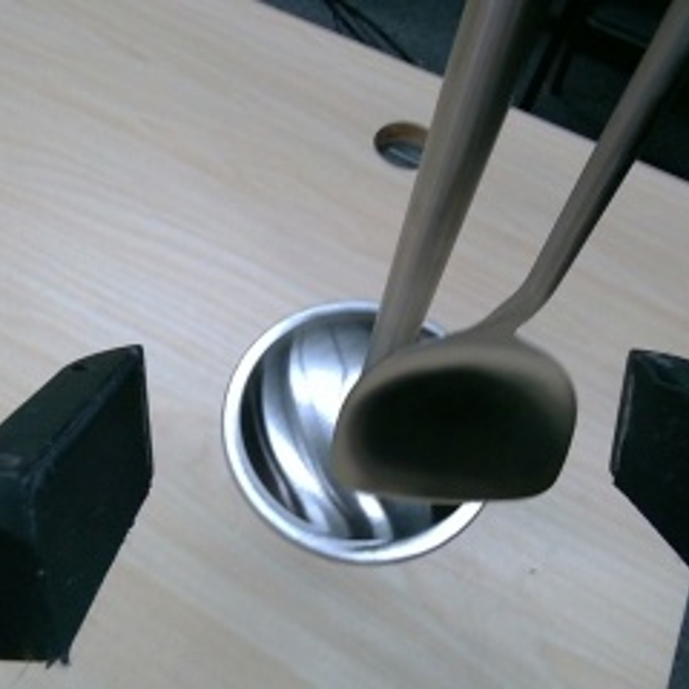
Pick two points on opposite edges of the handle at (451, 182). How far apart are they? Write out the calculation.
Physical span ≈ 1.6 cm
Opposite edges: (419, 171), (474, 190)
Span in pixels = sqrt((474 - 419)^2 + (190 - 171)^2) = 58 px
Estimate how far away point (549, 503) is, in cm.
31.9
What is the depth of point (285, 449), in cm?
31.7
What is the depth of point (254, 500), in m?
0.304
